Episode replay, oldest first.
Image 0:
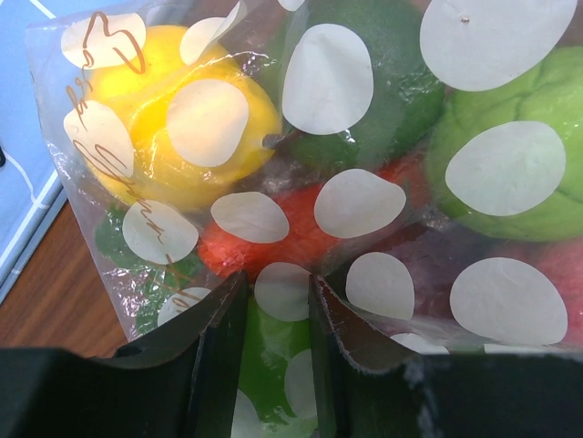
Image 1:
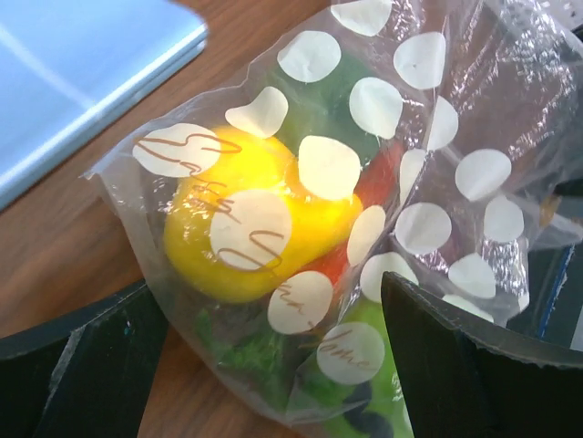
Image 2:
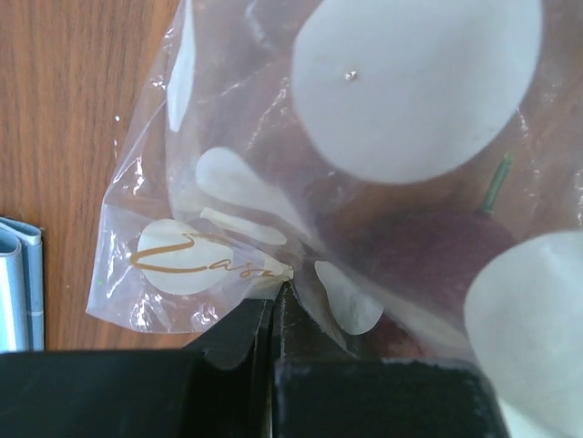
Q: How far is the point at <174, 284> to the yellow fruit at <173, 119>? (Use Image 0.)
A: 6.3 centimetres
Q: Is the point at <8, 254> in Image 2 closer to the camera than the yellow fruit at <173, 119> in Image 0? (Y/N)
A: N
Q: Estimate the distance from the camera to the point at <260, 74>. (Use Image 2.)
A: 11.9 centimetres
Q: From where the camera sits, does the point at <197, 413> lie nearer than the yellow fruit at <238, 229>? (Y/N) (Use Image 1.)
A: N
